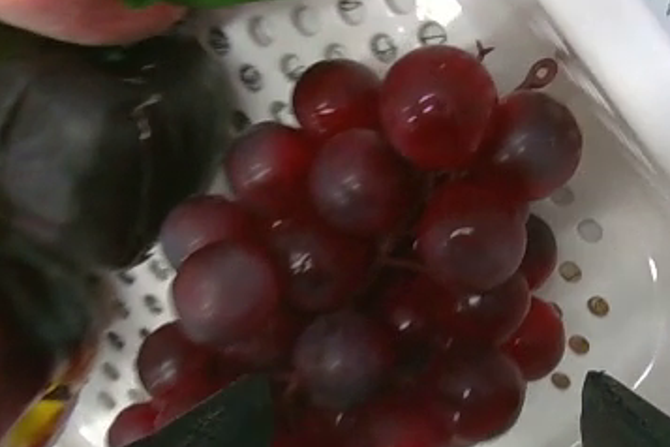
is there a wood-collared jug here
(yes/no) no
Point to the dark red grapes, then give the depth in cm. (378, 256), 15.5 centimeters
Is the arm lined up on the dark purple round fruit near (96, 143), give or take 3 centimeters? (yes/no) no
